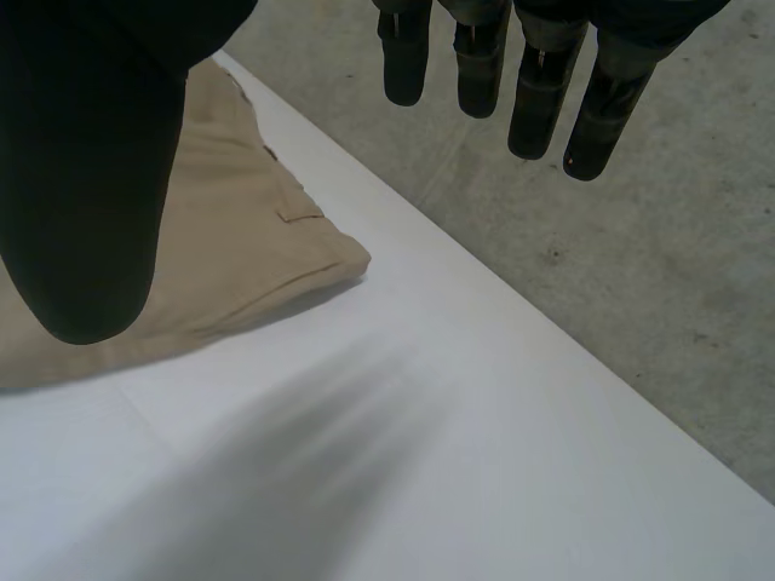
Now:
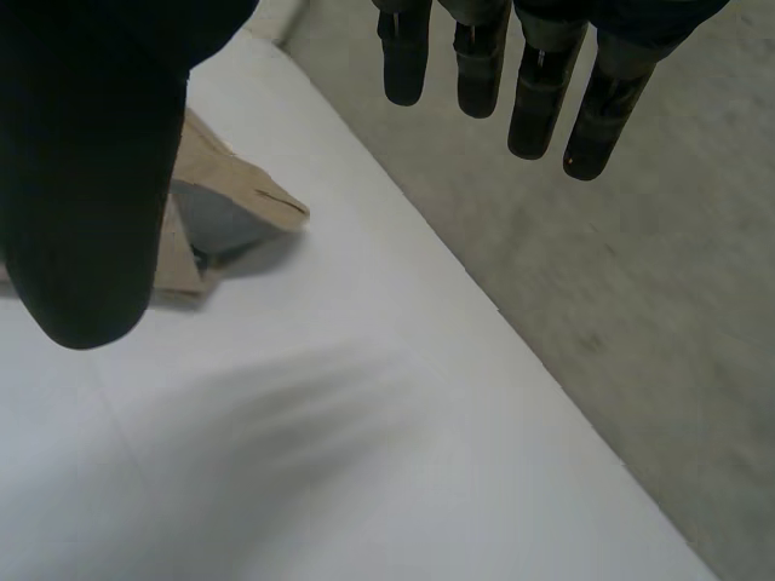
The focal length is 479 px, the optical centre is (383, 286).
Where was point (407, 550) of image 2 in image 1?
[417, 466]
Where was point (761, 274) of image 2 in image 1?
[689, 161]
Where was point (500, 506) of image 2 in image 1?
[494, 415]
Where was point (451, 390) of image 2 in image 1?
[430, 325]
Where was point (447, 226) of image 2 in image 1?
[397, 176]
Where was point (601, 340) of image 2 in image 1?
[559, 253]
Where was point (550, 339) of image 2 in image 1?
[513, 262]
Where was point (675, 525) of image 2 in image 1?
[652, 403]
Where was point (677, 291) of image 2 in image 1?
[619, 192]
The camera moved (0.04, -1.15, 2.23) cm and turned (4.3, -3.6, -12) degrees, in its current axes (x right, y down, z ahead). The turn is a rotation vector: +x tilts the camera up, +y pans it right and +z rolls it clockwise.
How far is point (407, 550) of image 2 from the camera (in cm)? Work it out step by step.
Match in image 1: (417, 466)
Lens distortion: small
Without the rotation = (417, 466) rotated by (-4.3, 3.6, 12) degrees = (405, 515)
Shift in y = 515 - 550 = -35 px
Pixels from centre = 515 - 286 = 229 px
Depth = (focal length * move down - pixels from centre * move ahead) / shift = (479 * (-1.15) - 229 * 2.23) / (-35) = (-550.85 - 510.67) / (-35) = -1061.52 / (-35) = 30.3 cm
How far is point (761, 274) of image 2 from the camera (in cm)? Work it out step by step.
Match in image 1: (689, 161)
Lens distortion: small
Without the rotation = (689, 161) rotated by (-4.3, 3.6, 12) degrees = (746, 265)
Shift in x = 746 - 761 = -15 px
Pixels from centre = 746 - 383 = 363 px
Depth = (focal length * move right - pixels from centre * move ahead) / shift = (479 * 0.04 - 363 * 2.23) / (-15) = (19.16 - 809.49) / (-15) = -790.33 / (-15) = 52.7 cm
